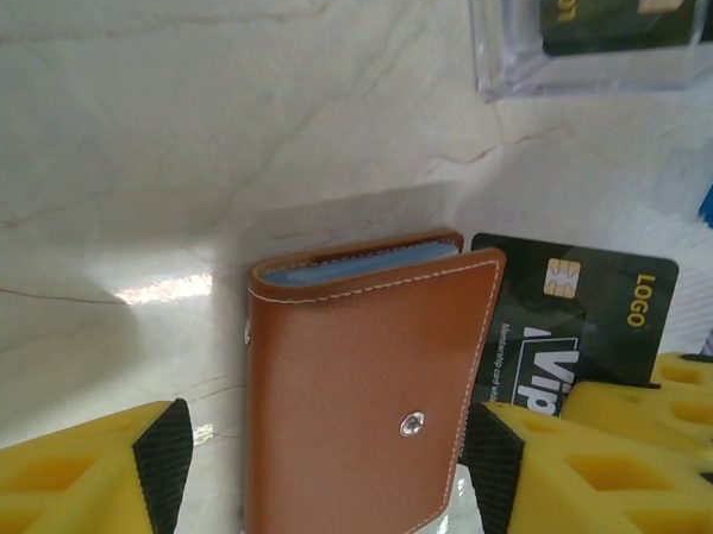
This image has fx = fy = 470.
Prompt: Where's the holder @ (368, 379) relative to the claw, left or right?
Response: Right

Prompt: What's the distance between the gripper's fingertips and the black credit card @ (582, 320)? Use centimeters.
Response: 8.8 centimeters

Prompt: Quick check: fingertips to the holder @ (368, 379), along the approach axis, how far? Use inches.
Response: 1.1 inches

